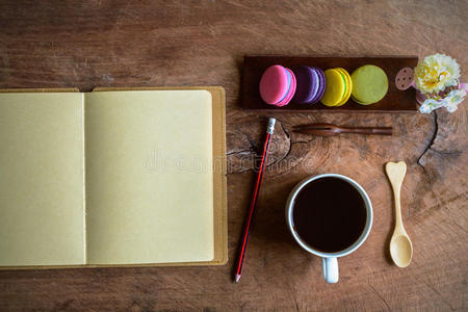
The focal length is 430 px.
What distance is the point at (21, 183) from the camera at? -> 49.0 cm.
distance from camera to the wooden tray? -> 49.9 cm.
Check: the white coffee cup nearer than 18 cm to camera? -> Nope.
Using depth, how far is the point at (21, 183) from the red pencil seen at (253, 200)? -> 26.8 cm.
Estimate the camera's range to the red pencil. -> 49.4 cm.
Could you tell me how far apart the white coffee cup seen at (330, 256) and the point at (85, 4) really are? -> 40.3 cm.
Depth reading at the pink macaron seen at (278, 85)? -> 46.8 cm.
